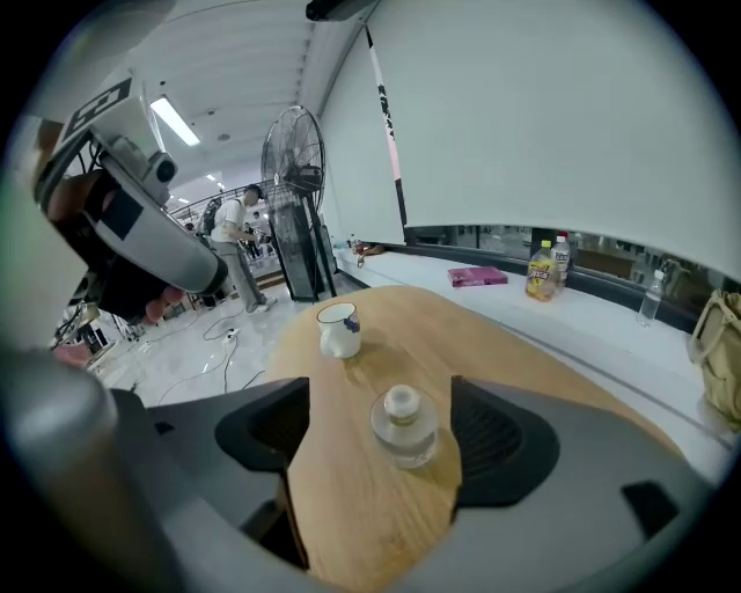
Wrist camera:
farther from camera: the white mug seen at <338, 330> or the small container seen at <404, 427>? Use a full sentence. Between the white mug seen at <338, 330> and the small container seen at <404, 427>, the more distant from the lens is the white mug.
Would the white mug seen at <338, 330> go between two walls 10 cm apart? yes
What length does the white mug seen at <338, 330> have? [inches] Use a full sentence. At its longest, the white mug seen at <338, 330> measures roughly 4.3 in.
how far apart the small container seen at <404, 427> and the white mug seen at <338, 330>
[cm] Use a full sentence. distance from the small container seen at <404, 427> to the white mug seen at <338, 330> is roughly 19.6 cm
